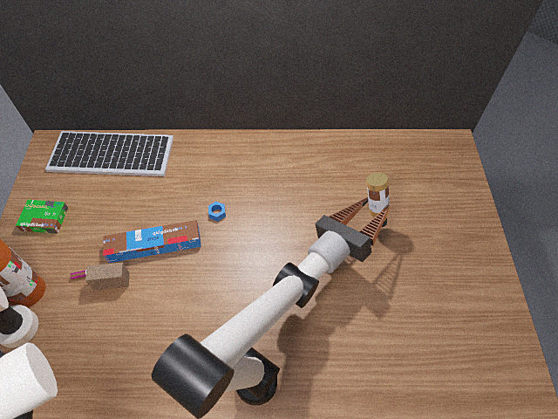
> Which is at less depth: the box at (107, 276) or the nut at (216, 207)?
The box.
> Pick the nearer of the point at (513, 135) and the point at (197, 53).
The point at (197, 53).
> is the point at (6, 312) nearer to camera compared to the point at (447, 239)
(yes/no)
Yes.
